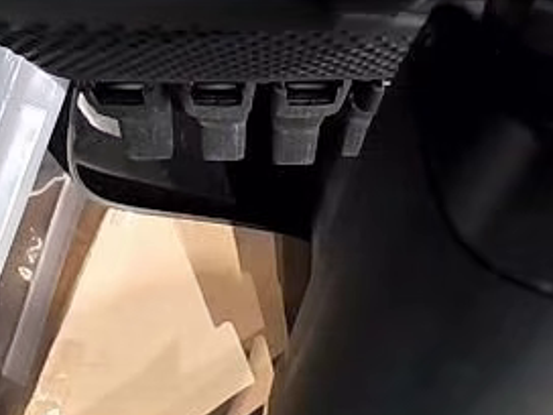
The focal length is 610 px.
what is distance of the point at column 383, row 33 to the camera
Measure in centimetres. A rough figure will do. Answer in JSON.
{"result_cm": 8}

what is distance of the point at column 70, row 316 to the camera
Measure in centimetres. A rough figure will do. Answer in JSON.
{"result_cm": 33}

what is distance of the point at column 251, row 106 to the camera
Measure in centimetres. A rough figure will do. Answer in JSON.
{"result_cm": 12}

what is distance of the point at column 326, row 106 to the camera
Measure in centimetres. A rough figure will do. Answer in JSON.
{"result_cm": 12}

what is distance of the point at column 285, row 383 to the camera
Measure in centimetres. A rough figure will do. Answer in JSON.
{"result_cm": 9}

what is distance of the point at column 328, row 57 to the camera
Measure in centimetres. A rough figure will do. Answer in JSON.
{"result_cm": 9}

